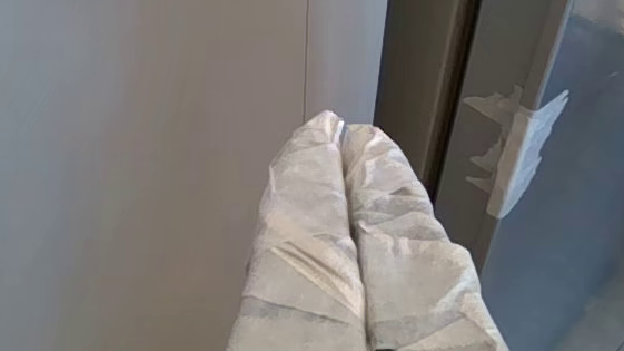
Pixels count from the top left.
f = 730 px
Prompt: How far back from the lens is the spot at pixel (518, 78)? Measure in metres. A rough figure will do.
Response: 0.42 metres

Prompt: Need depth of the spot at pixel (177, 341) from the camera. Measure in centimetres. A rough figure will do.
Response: 42 centimetres

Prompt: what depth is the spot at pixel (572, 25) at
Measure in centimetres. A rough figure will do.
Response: 39 centimetres

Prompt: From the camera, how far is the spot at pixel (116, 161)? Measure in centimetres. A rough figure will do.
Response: 30 centimetres

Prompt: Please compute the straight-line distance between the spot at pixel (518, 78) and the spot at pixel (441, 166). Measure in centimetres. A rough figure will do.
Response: 12 centimetres

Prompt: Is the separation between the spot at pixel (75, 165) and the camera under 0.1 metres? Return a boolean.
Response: False

